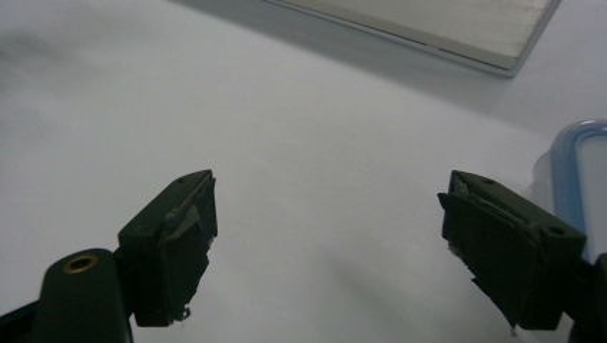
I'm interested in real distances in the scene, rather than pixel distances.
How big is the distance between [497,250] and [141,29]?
1.113 ft

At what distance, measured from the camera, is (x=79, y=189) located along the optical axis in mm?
195

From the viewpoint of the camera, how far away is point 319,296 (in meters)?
0.146

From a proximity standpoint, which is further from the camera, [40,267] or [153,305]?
[40,267]

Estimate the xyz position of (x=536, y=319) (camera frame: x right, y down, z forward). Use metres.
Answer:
(0.051, 0.032, 0.067)

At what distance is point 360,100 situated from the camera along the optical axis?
8.50 inches

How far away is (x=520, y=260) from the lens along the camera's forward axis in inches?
2.67

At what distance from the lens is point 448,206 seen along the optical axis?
0.093m

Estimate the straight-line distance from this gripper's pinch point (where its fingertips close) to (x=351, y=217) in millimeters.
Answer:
60

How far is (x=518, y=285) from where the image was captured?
68 millimetres

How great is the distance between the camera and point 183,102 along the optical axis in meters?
0.233

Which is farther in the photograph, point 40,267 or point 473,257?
point 40,267

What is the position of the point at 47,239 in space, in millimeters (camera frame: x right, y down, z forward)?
(-146, 39, 177)

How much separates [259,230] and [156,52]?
0.667 feet

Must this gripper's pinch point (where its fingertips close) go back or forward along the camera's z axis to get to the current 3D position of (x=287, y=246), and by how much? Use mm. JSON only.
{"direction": "forward", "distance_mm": 49}

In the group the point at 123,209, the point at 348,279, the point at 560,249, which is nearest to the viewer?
the point at 560,249

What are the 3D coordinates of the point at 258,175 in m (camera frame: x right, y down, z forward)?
(-0.027, 0.002, 0.189)

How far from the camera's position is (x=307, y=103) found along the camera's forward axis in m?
0.219

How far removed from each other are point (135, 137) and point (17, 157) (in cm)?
8.3

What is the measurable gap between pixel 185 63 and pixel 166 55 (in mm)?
25

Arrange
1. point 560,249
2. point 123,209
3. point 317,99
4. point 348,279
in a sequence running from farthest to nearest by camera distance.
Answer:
1. point 317,99
2. point 123,209
3. point 348,279
4. point 560,249

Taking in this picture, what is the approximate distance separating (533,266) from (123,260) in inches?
3.39

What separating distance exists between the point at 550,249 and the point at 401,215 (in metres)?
0.103

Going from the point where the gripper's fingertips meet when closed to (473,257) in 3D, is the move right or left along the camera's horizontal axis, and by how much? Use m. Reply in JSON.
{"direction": "right", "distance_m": 0.037}

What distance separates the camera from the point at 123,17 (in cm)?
31.0

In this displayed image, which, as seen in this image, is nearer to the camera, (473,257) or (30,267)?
(473,257)

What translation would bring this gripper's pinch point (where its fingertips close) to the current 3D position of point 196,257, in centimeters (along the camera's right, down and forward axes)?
(-3.6, 1.4, -3.2)
